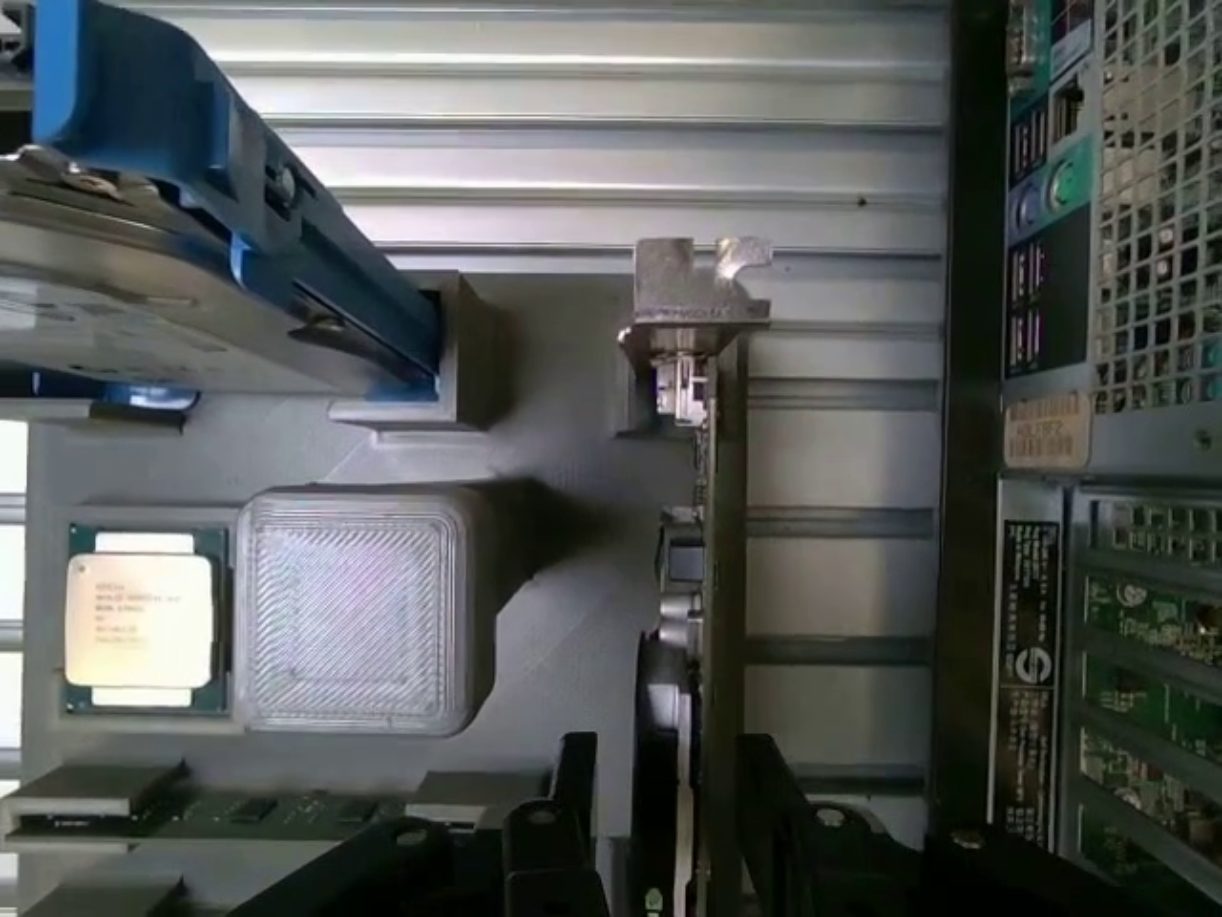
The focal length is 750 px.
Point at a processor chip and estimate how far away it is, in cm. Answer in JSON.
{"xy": [138, 616], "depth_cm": 20.8}
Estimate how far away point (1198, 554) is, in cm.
16.1
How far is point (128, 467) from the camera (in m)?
0.223
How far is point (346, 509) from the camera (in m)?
0.084
